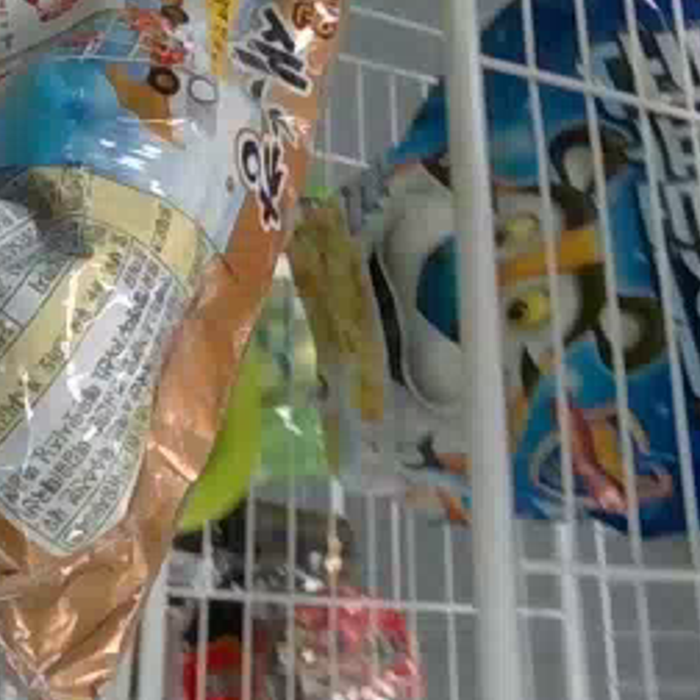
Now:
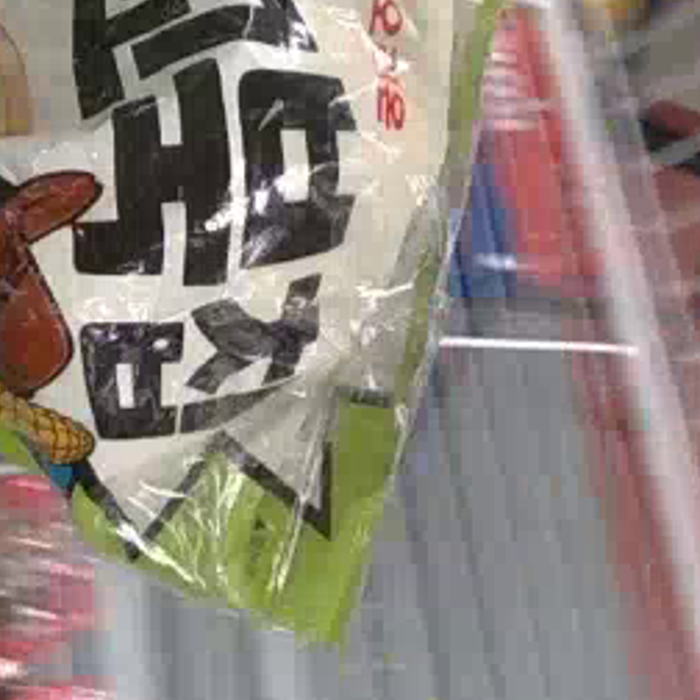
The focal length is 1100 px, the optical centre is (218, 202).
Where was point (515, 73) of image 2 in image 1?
out of view
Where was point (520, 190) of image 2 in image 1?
out of view
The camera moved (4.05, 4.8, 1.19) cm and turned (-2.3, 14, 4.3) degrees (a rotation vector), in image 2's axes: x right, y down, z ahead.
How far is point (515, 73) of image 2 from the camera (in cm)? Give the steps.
Match in image 1: out of view, so can't triangulate
Depth ~ 48.2 cm
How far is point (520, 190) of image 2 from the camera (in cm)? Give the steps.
Match in image 1: out of view, so can't triangulate
Depth ~ 46.5 cm
